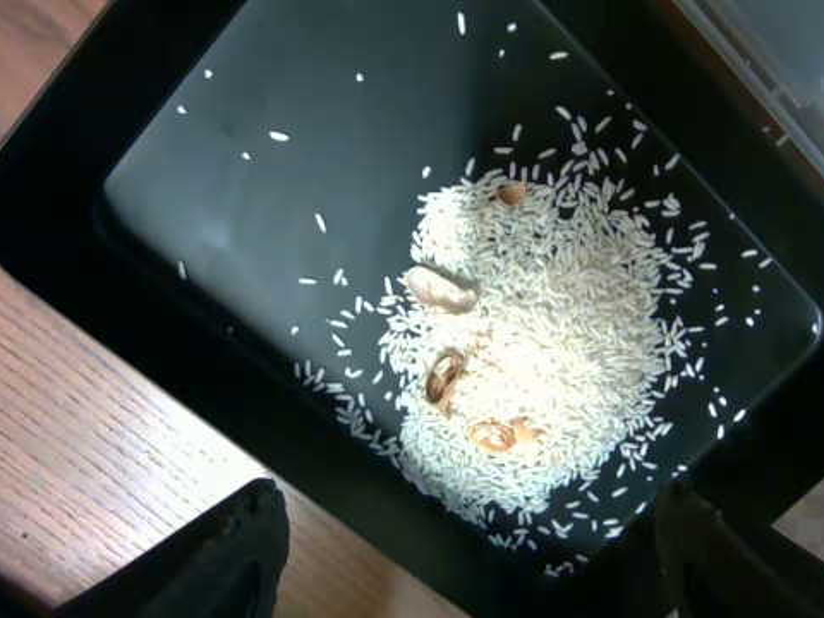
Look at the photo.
| left or right the black tray located at (95, 266) | Left. |
| fingertips to the black tray located at (95, 266) along approach axis | 11.0 cm. |
